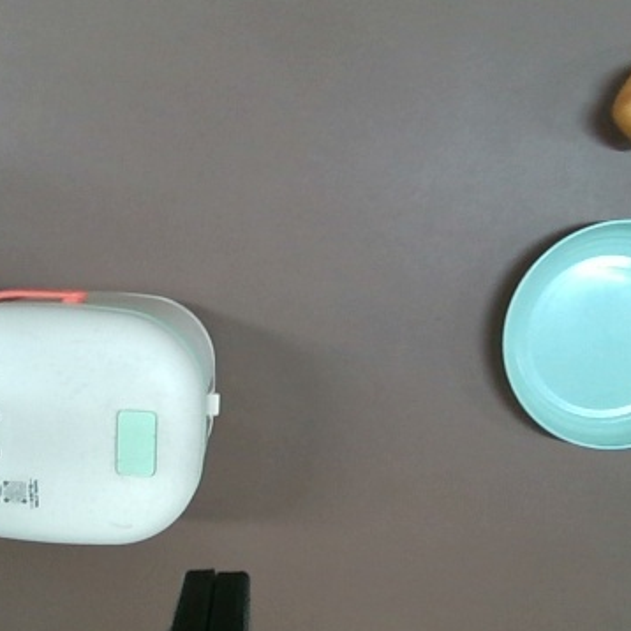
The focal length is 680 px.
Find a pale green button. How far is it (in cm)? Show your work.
Location: (134, 423)
Endpoints: (136, 411), (136, 475)
Apparent size = 475 - 411 = 64 px
True size: about 4.2 cm
Depth = focal length * true size / apparent size = 680 * 4.2 / 64 = 44.6 cm
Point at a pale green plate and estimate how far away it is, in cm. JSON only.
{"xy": [623, 318], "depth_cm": 58.9}
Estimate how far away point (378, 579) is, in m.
0.649
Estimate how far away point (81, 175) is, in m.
0.589
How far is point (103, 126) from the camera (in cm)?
58.1
